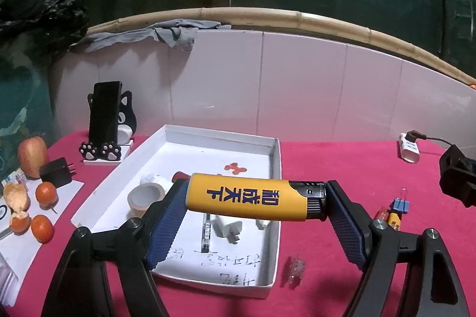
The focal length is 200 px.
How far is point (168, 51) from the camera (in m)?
0.378
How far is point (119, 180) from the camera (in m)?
0.269
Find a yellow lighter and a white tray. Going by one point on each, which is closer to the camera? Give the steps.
Yellow lighter: pixel (238, 197), depth ≈ 10.4 cm
White tray: pixel (242, 268), depth ≈ 19.2 cm
Compare the depths: 10.4 < 19.2
Closer: yellow lighter
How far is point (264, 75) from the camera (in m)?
0.421
